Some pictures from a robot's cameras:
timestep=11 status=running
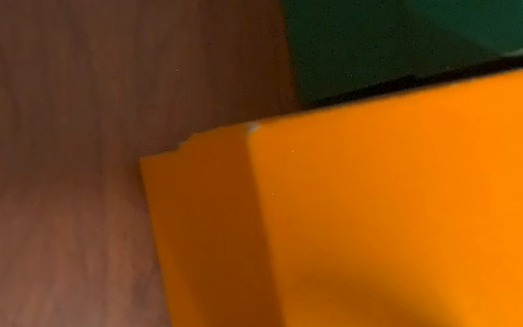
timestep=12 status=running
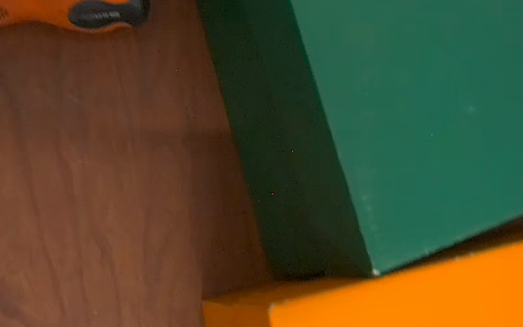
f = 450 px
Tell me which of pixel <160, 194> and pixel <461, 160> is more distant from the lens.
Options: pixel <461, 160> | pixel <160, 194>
pixel <160, 194>
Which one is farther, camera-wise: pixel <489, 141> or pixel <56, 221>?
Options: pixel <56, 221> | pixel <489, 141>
pixel <56, 221>
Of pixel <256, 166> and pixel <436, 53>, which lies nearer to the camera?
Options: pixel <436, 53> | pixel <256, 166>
pixel <436, 53>
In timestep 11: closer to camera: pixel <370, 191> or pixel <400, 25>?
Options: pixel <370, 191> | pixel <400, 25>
pixel <370, 191>
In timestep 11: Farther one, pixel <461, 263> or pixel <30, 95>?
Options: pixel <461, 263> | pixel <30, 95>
pixel <30, 95>
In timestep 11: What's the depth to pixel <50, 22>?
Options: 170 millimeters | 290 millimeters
170 millimeters
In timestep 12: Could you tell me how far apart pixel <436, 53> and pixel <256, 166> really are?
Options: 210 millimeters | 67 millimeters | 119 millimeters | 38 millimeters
119 millimeters
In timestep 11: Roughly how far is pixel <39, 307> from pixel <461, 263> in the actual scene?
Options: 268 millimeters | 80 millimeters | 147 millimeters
147 millimeters
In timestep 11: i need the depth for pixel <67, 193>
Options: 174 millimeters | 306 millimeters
174 millimeters
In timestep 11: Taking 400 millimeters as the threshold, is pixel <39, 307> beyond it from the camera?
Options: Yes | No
No
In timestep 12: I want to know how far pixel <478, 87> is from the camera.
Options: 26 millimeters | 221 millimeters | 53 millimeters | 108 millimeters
221 millimeters
